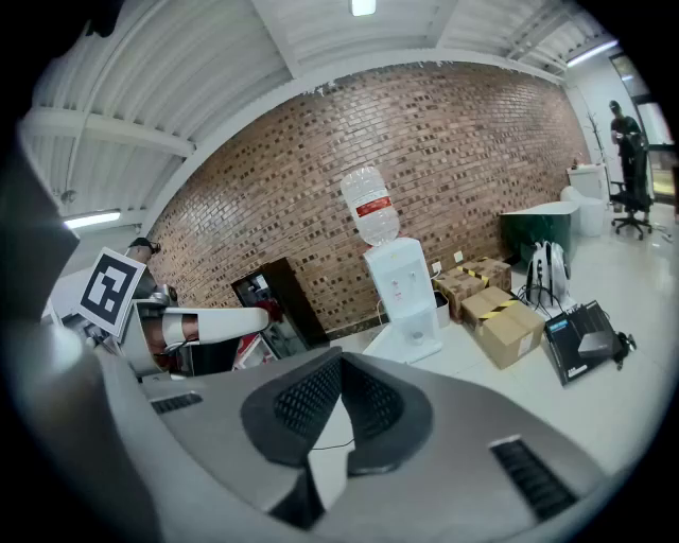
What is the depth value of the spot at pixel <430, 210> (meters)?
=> Around 1.224 m.
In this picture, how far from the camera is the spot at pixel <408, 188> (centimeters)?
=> Around 118.9 cm.
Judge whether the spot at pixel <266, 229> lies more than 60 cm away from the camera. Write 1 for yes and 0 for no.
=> 1
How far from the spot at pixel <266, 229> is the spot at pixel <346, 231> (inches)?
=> Around 29.3 in.
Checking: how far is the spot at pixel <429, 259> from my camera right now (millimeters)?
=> Around 1343 mm.
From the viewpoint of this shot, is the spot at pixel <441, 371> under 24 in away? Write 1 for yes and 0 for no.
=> 0
